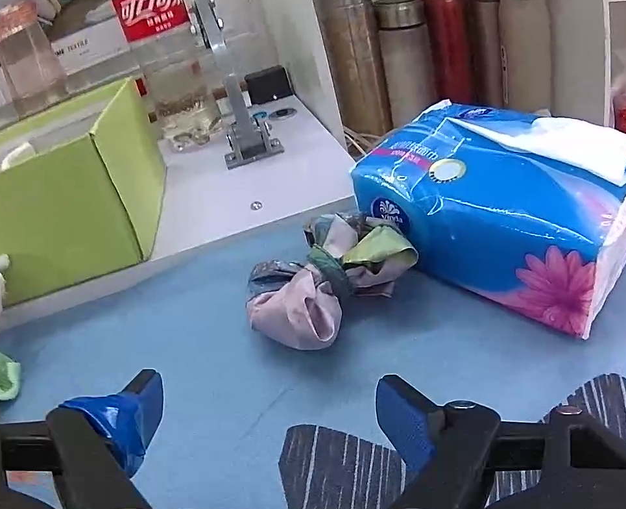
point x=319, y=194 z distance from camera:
32.1 cm
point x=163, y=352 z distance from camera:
24.5 cm
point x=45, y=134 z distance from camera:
37.6 cm
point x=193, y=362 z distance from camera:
23.7 cm
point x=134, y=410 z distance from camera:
10.0 cm
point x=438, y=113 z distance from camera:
27.7 cm
